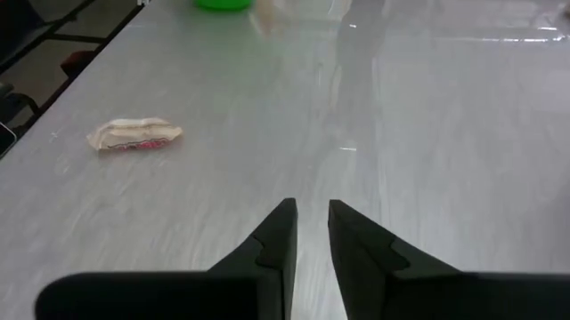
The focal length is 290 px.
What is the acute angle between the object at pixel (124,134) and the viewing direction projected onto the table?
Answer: 82 degrees
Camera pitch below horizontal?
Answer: 52 degrees
